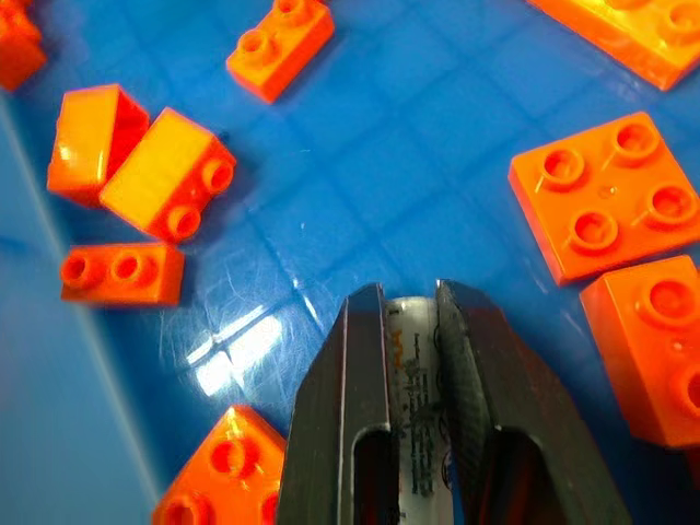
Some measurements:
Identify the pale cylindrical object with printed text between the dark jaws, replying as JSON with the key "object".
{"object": "battery"}

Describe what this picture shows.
A gripper with dark jaws holds an AA battery above a shiny blue surface scattered with orange toy building blocks.

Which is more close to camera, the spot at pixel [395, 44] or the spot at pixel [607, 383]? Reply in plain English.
Pretty sure it's the spot at pixel [607, 383].

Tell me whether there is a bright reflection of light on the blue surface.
Yes, there is a bright white reflection on the blue surface.

